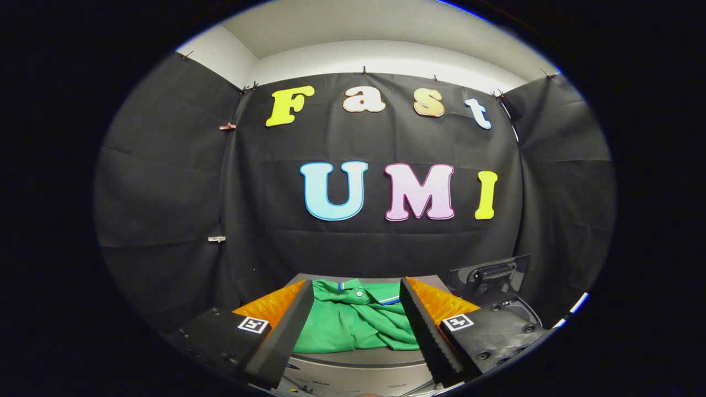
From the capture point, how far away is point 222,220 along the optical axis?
0.831 m

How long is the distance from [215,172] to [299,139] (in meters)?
0.539

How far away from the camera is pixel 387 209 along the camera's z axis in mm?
888

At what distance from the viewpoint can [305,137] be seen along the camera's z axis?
884 millimetres

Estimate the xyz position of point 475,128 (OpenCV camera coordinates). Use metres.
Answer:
(0.755, -0.566, 0.870)

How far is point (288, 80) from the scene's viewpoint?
875 millimetres

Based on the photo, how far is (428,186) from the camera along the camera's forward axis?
882 millimetres

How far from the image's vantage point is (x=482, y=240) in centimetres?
87.0

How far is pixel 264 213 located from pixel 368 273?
0.667 metres

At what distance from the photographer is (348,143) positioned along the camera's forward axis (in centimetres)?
88.8

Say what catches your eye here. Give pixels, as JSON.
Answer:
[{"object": "handle", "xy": [492, 274]}]

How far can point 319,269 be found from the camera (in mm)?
893

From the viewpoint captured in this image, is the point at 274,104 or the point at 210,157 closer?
the point at 210,157

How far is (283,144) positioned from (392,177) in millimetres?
624

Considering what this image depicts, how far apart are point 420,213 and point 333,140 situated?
0.619 metres

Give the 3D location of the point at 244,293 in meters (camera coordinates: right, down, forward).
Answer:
(-0.710, 0.632, 0.841)
